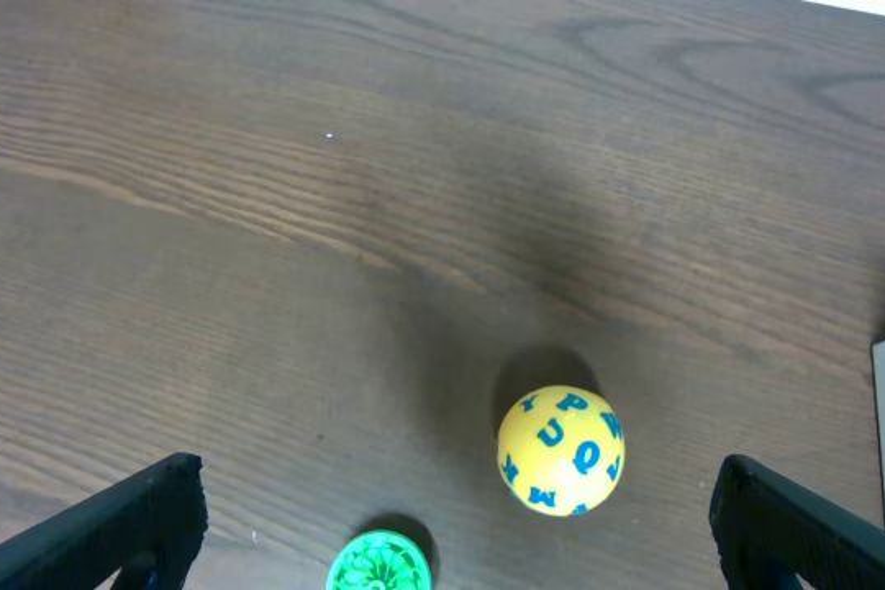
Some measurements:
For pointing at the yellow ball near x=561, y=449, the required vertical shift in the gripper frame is down.
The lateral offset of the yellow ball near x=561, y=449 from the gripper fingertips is 5 cm right.
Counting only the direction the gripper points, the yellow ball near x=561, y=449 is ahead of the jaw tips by 12 cm.
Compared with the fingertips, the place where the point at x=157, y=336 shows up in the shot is higher.
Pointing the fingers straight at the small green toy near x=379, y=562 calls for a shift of 4 cm left and 16 cm down.
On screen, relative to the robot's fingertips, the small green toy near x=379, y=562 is lower.
